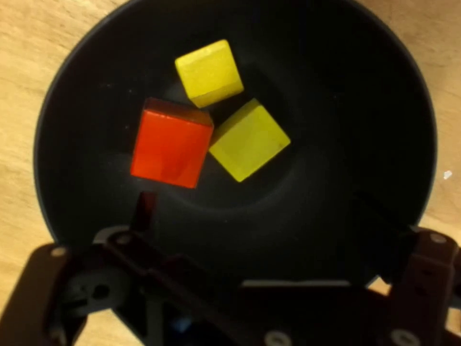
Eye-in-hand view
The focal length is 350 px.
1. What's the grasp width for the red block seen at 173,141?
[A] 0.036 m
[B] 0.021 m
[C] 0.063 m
[A]
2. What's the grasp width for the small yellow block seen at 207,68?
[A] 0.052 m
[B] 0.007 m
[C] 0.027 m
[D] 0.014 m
[C]
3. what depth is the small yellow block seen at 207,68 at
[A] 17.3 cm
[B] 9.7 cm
[A]
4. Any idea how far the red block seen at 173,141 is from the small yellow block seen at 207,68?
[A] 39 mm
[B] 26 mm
[A]
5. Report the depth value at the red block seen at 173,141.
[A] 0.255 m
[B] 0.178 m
[B]
